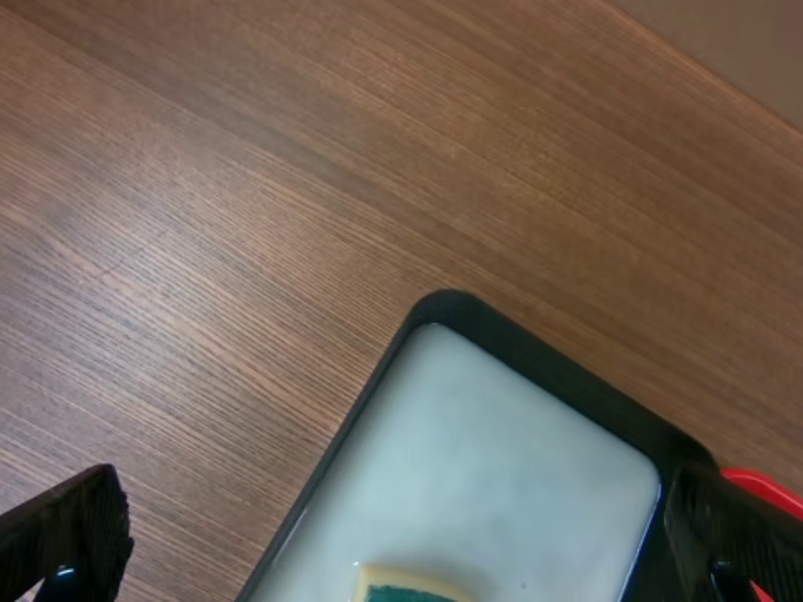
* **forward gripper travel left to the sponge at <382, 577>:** 4.1in.
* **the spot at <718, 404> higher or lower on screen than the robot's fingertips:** Higher.
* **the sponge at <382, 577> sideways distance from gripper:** 0.3in to the left.
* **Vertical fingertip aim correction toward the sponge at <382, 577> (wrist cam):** Down.
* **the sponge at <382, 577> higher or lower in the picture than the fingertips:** Lower.
